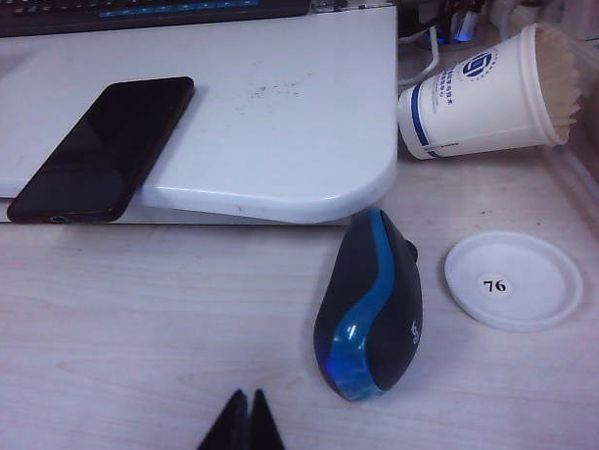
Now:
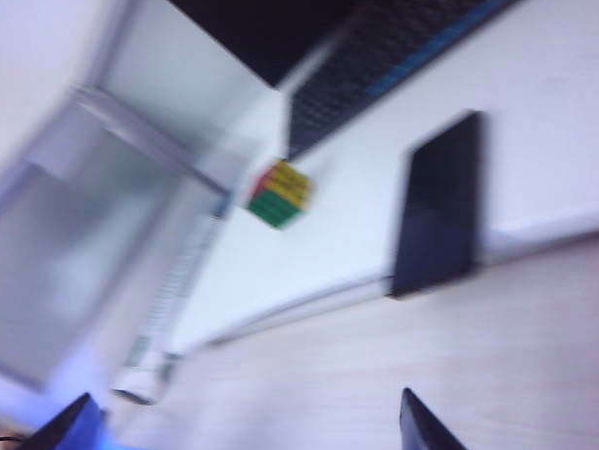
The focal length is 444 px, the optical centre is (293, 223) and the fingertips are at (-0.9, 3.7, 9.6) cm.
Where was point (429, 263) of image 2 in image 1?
[74, 196]
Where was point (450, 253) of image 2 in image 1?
[101, 193]
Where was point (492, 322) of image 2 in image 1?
[118, 278]
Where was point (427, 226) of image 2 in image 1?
[87, 160]
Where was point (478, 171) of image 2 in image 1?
[170, 134]
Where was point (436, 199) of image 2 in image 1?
[111, 138]
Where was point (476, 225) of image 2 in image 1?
[146, 178]
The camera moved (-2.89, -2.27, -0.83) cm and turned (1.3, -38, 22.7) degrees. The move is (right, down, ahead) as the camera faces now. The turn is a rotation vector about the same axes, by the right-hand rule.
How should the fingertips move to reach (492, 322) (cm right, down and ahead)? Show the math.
In image 1: (118, 278)
Lens distortion: small
Corrected for the turn = (118, 278) rotated by (-1.3, 38, -22.7) degrees = (454, 291)
Disparity in x = 454 - 492 = -38 px
Pixels from centre = 454 - 293 = 161 px
Depth = (focal length * move right - pixels from centre * move ahead) / disparity = (444 * (-2.89) - 161 * (-0.83)) / (-38) = (-1283.16 - (-133.63)) / (-38) = -1149.53 / (-38) = 30.3 cm
Right of the camera = (x - centre x) * depth / focal length = (492 - 293) * 30.3 / 444 = 13.6 cm
Down from the camera = (y - centre y) * depth / focal length = (322 - 223) * 30.3 / 444 = 6.8 cm
Offset = (right, down, depth) - fingertips = (13.6, 6.8, 30.3) - (-0.9, 3.7, 9.6) = (14.5, 3.1, 20.7) cm
Between the fingers? no
